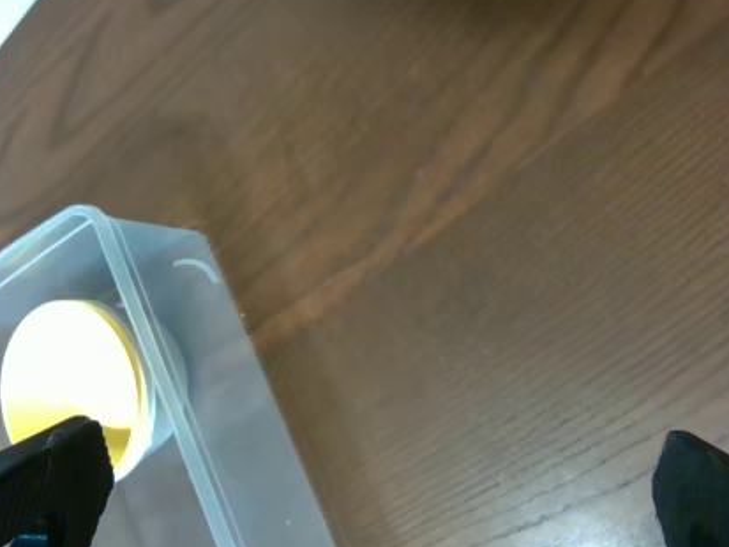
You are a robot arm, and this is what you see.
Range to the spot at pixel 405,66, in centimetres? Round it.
33 centimetres
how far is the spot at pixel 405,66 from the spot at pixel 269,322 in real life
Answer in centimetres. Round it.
18 centimetres
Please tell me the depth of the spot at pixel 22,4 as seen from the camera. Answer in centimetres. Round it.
46 centimetres
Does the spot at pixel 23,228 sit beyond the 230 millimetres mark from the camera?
yes
